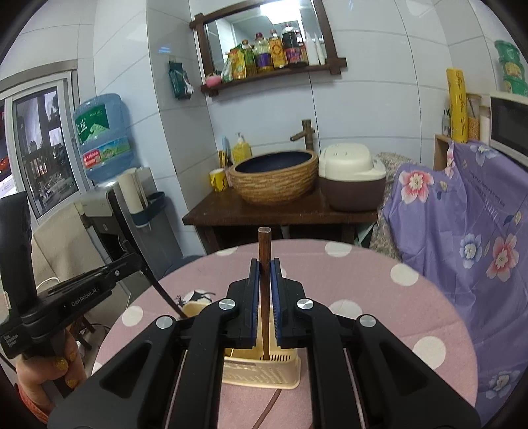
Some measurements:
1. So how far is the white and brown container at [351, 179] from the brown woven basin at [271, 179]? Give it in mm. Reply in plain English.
Approximately 274 millimeters.
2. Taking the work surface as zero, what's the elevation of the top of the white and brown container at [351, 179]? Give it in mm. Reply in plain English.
It reaches 193 millimeters.
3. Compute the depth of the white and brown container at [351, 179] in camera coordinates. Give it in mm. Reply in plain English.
558 millimeters or so.
